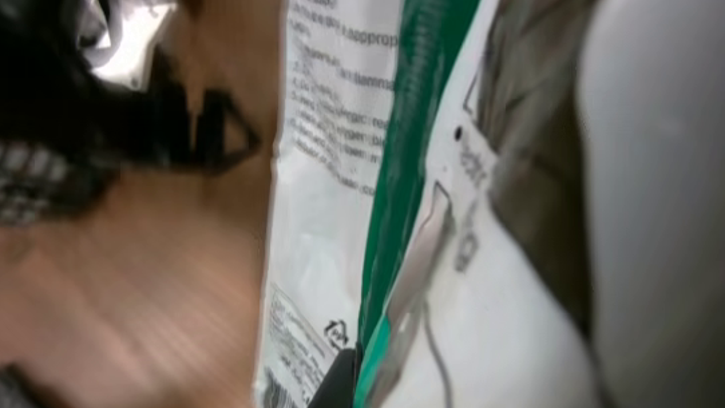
point (138, 234) depth estimate: 47 centimeters
depth to point (260, 129): 44 centimeters
point (245, 347) distance from lens: 41 centimeters
depth reading for point (147, 254): 46 centimeters
point (201, 298) depth (from camera): 43 centimeters
point (138, 234) to point (169, 204) dist: 5 centimeters
